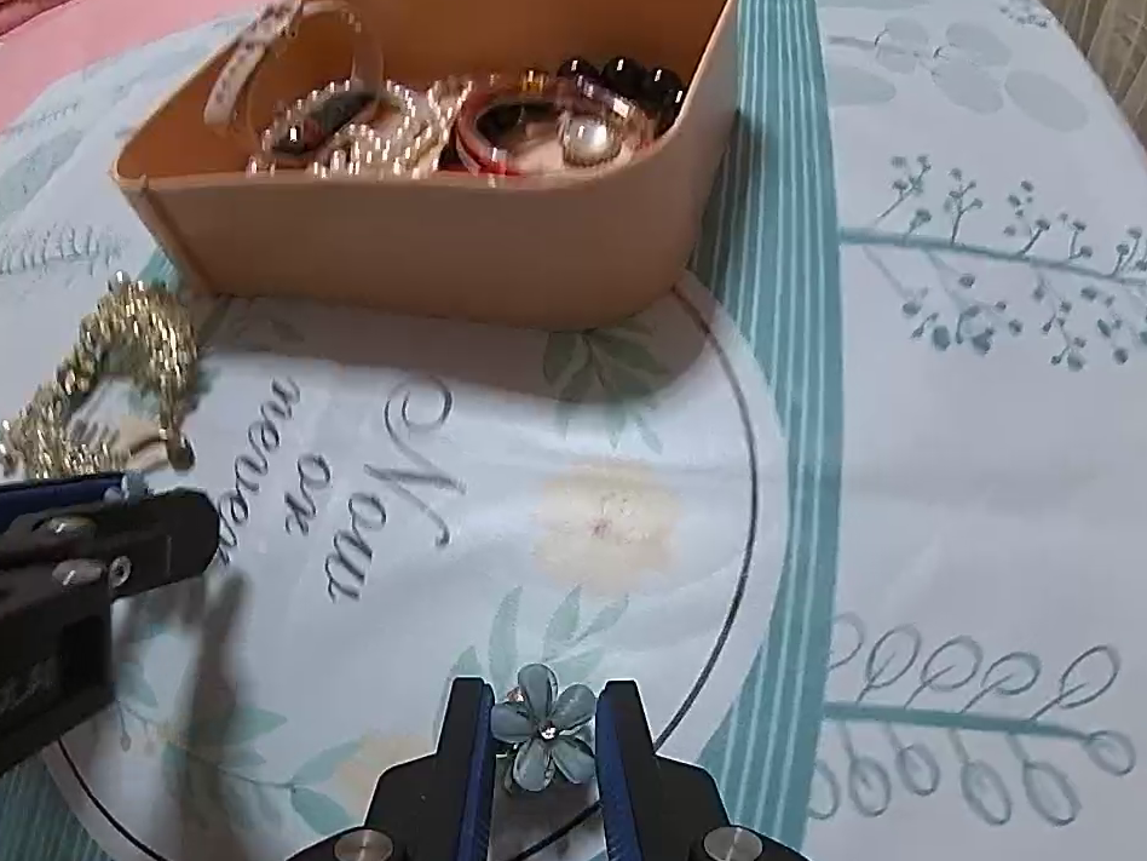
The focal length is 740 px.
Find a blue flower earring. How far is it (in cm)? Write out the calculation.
Position in the image: (537, 723)
Endpoints: (542, 665), (542, 790)
Apparent size = 790 − 665 = 125 px
True size ≈ 2.2 cm
Distance = focal length × true size ÷ apparent size = 740 × 2.2 ÷ 125 = 13.0 cm
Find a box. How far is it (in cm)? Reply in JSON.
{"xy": [537, 248], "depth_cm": 15.6}
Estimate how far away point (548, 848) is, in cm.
12.6
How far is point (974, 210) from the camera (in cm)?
17.9
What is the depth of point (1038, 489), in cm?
13.9
